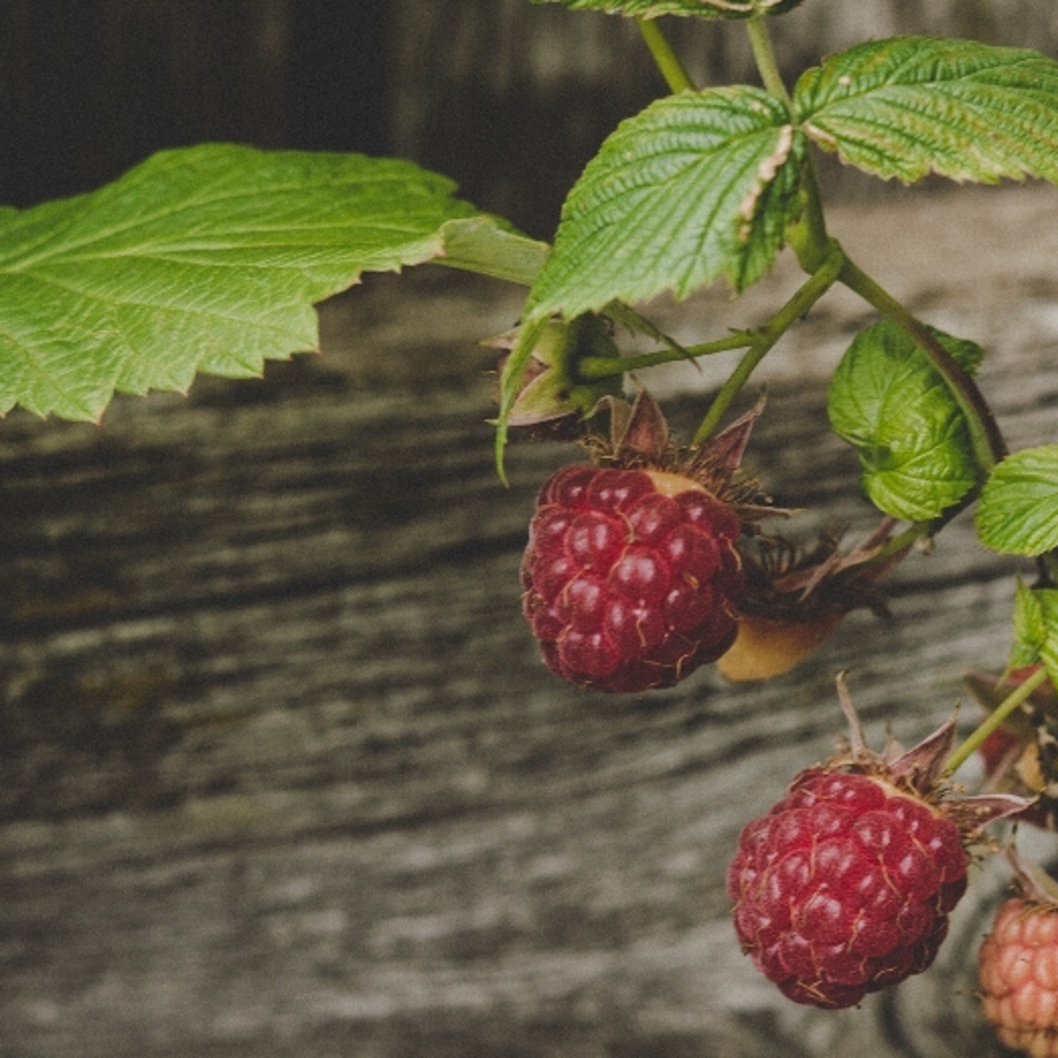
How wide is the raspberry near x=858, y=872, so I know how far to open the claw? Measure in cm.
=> 1.6 centimetres
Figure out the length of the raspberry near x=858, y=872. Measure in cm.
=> 2.3 centimetres
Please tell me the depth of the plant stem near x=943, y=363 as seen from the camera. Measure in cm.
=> 16.1 centimetres
